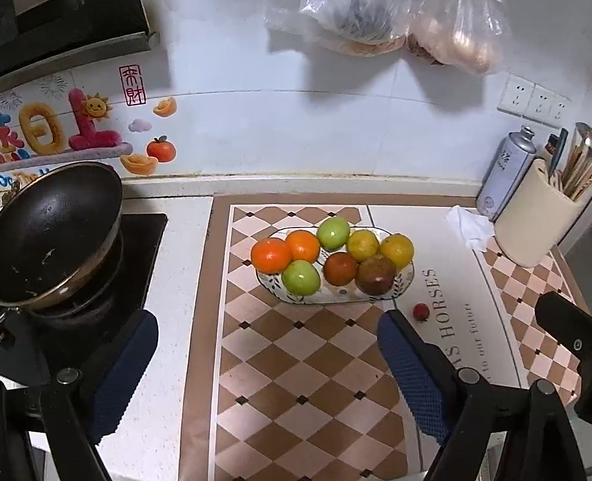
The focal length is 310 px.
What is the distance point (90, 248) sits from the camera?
0.447 m

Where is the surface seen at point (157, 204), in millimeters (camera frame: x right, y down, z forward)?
(-297, -76, 605)

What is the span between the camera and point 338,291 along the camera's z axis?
49.4 cm

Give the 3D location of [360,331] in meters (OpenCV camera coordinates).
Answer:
(0.103, 0.142, 0.458)

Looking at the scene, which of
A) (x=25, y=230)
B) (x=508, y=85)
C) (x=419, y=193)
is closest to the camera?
(x=25, y=230)

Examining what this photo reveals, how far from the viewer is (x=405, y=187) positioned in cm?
66.3

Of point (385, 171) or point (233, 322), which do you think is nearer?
point (233, 322)

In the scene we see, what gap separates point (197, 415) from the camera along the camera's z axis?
0.353 meters

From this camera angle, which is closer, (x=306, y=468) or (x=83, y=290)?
(x=306, y=468)

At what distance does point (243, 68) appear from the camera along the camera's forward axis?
0.441 metres

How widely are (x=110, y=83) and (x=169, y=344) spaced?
1.509ft

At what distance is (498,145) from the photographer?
586 millimetres

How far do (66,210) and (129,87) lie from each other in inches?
10.26

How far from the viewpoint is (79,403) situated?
0.059 m

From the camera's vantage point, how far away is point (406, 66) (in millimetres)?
451

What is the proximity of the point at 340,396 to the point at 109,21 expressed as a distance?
60.9cm

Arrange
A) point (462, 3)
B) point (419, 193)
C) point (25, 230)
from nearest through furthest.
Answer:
point (462, 3), point (25, 230), point (419, 193)

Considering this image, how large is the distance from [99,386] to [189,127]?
53.6 centimetres

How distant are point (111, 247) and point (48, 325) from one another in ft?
0.704

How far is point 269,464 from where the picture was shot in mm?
319

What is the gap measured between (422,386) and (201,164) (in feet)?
1.939

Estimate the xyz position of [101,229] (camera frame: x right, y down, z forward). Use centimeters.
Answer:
(-33.4, -1.7, 45.2)

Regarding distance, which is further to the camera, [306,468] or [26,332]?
[26,332]
